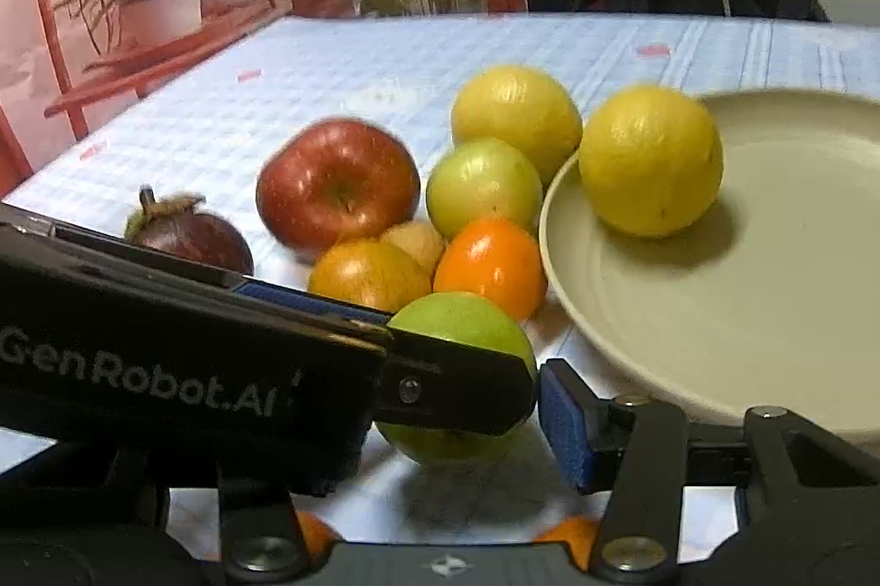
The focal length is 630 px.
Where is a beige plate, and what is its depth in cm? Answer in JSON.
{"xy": [865, 281], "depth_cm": 18.8}
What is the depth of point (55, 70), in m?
0.851
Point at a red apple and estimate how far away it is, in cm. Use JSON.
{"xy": [342, 183], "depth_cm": 24.5}
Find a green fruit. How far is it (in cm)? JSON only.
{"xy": [482, 179], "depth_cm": 23.3}
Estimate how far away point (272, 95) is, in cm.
48.7
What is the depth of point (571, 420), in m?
0.108
